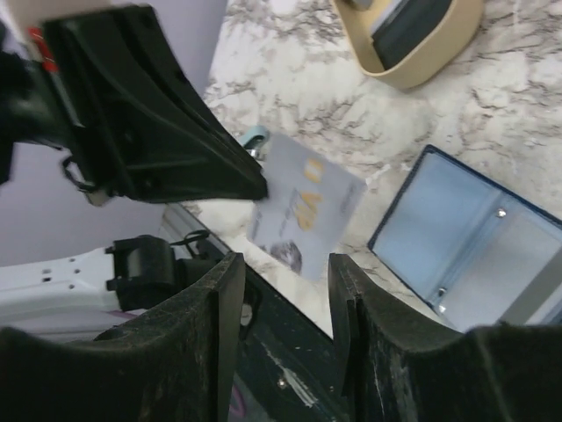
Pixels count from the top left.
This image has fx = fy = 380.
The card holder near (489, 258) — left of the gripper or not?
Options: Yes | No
No
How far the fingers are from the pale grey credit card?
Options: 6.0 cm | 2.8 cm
6.0 cm
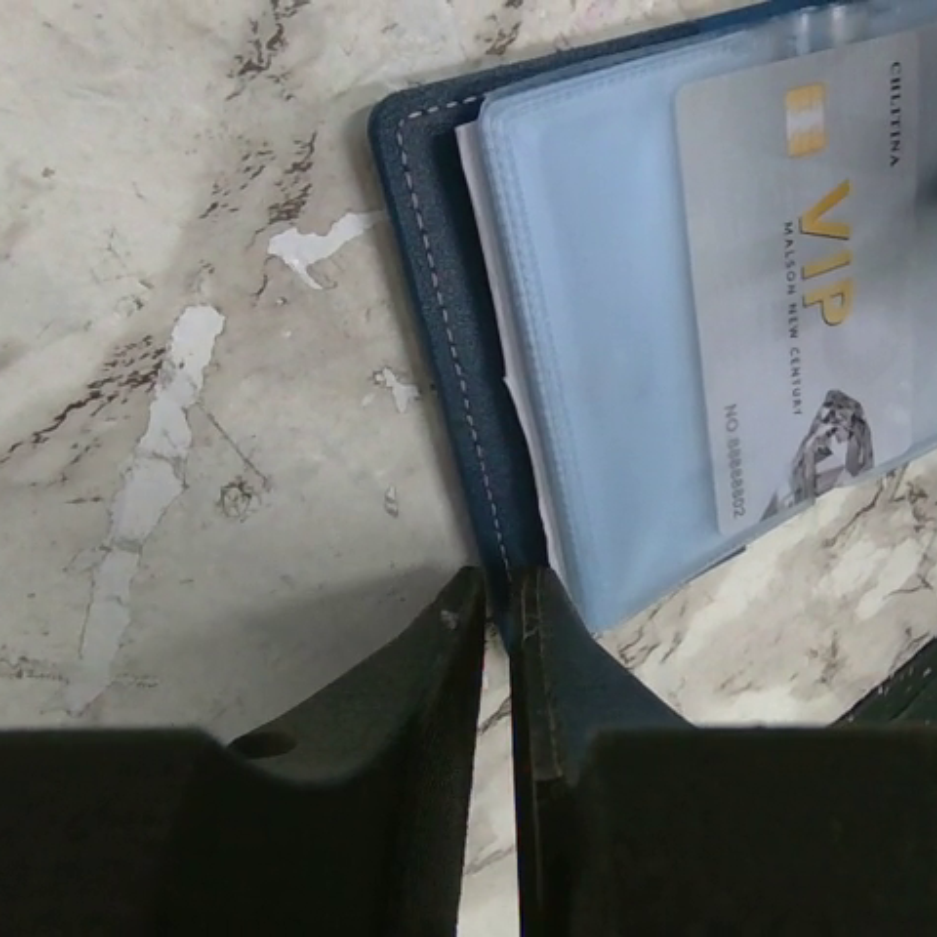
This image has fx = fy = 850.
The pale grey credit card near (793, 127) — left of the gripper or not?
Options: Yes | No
No
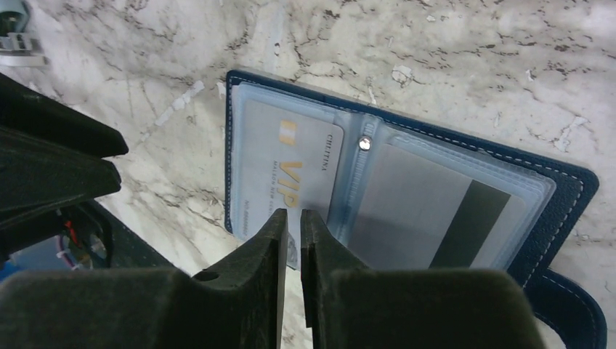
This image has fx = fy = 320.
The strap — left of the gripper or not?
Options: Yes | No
No
